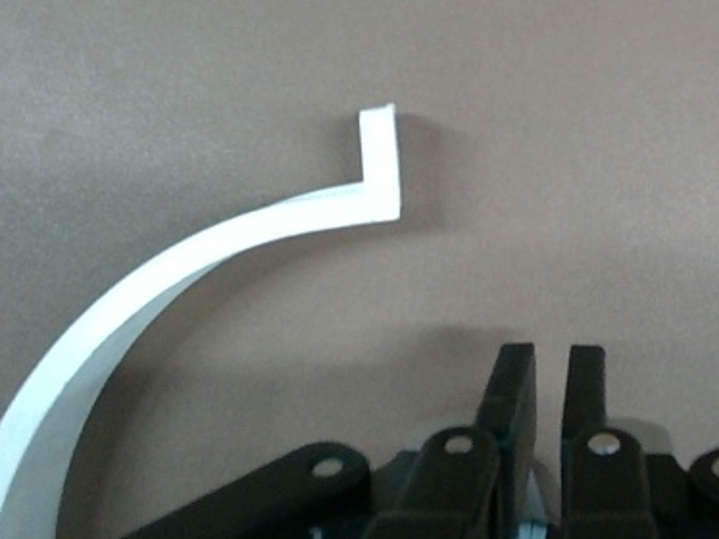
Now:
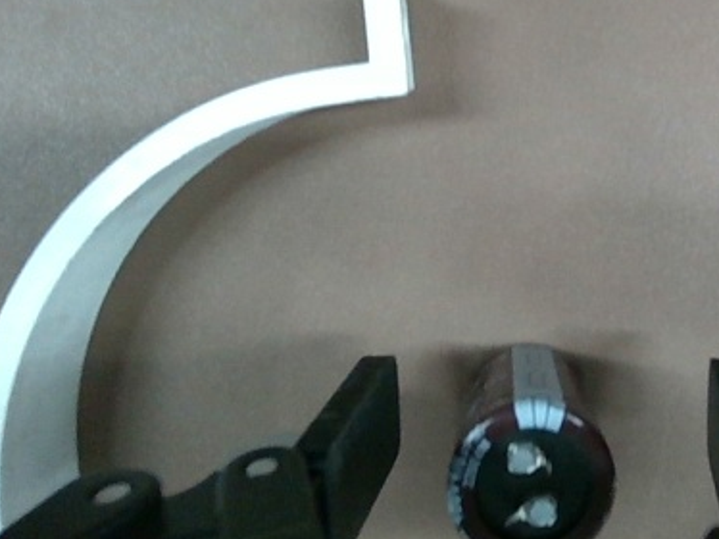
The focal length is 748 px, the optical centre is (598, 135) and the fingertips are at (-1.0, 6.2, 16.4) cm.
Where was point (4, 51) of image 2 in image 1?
[2, 167]
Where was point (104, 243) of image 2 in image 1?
[91, 368]
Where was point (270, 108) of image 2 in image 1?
[263, 234]
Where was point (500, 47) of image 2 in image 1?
[484, 166]
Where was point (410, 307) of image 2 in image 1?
[392, 414]
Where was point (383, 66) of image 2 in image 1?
[375, 193]
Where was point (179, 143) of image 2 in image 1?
[173, 270]
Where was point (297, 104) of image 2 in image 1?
[290, 230]
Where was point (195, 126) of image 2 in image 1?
[188, 253]
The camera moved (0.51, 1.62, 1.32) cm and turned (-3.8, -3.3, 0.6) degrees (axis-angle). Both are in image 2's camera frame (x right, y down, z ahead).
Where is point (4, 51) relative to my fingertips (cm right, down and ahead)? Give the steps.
Match in image 1: (2, 167)
Lens distortion: small
With the camera's turn undone = (2, 167) rotated by (3.8, 3.3, -0.6) degrees = (70, 123)
Disparity in y = 123 - 51 = 72 px
Pixels from centre = 123 - 135 = -12 px
Depth = (focal length × move down - pixels from centre × move ahead) / disparity = (748 × 1.62 - (-12) × 1.32) / 72 = (1211.76 - (-15.84)) / 72 = 1227.6 / 72 = 17.0 cm
Right of the camera = (x - centre x) × depth / focal length = (4 - 598) × 17.0 / 748 = -13.5 cm
Down from the camera = (y - centre y) × depth / focal length = (51 - 135) × 17.0 / 748 = -1.9 cm
From the fingertips = (right, down, depth) - fingertips = (-13.5, -1.9, 17.0) - (-1.0, 6.2, 16.4) = (-12.5, -8.1, 0.6) cm
Between the fingers? no
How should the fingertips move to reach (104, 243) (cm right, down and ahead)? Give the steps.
Match in image 1: (91, 368)
Lens distortion: small
With the camera's turn undone = (91, 368) rotated by (3.8, 3.3, -0.6) degrees = (162, 312)
Disparity in y = 312 - 243 = 69 px
Pixels from centre = 312 - 135 = 177 px
Depth = (focal length × move down - pixels from centre × move ahead) / disparity = (748 × 1.62 - 177 × 1.32) / 69 = (1211.76 - 233.64) / 69 = 978.12 / 69 = 14.2 cm
Right of the camera = (x - centre x) × depth / focal length = (104 - 598) × 14.2 / 748 = -9.4 cm
Down from the camera = (y - centre y) × depth / focal length = (243 - 135) × 14.2 / 748 = 2.1 cm
From the fingertips = (right, down, depth) - fingertips = (-9.4, 2.1, 14.2) - (-1.0, 6.2, 16.4) = (-8.4, -4.1, -2.2) cm
Between the fingers? no
